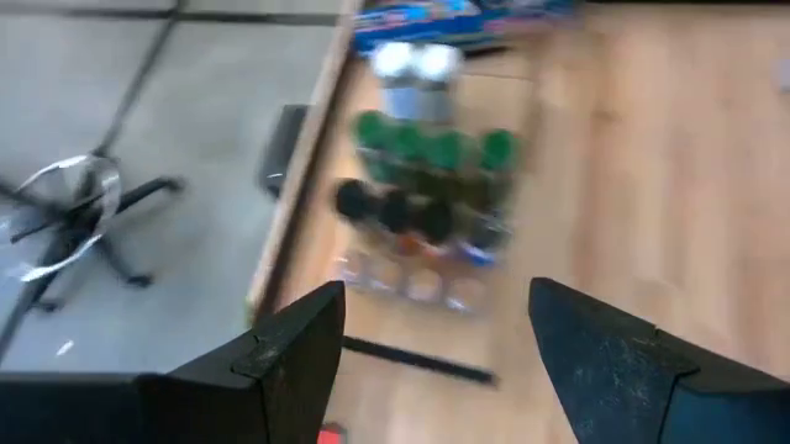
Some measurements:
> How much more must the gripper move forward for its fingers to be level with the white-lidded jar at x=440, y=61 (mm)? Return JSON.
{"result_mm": 400}
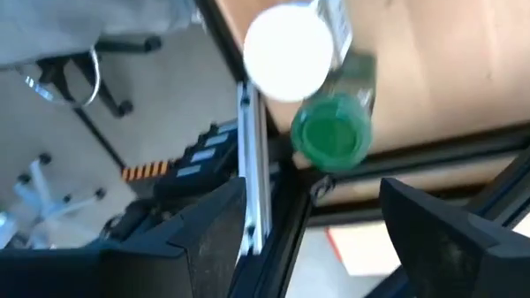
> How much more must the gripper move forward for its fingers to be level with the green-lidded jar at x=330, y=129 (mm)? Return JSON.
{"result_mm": 55}
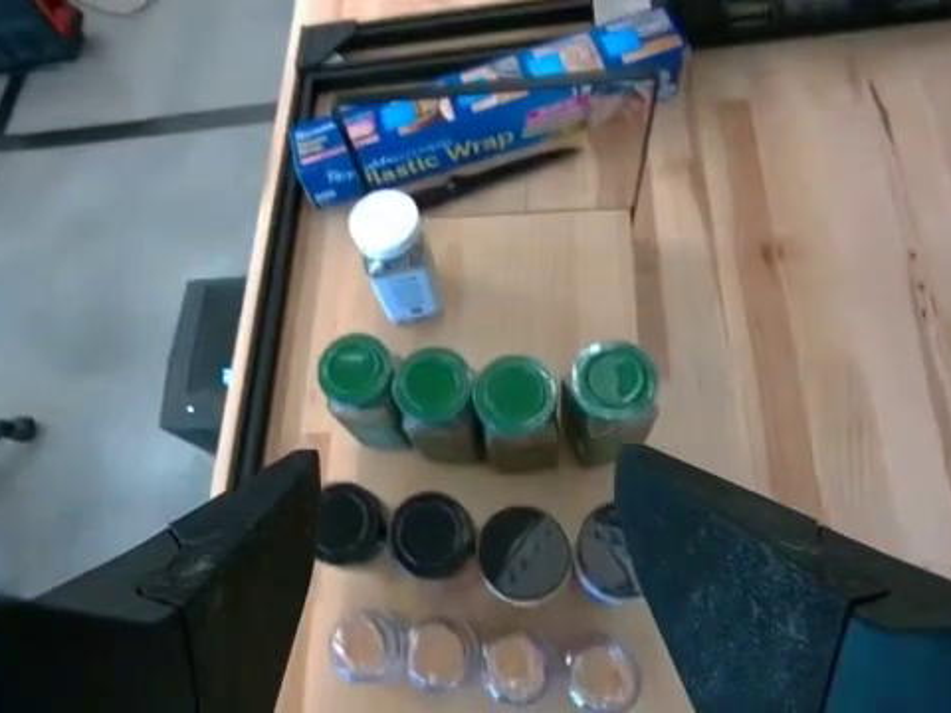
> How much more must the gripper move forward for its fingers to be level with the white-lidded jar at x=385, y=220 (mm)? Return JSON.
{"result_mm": 312}
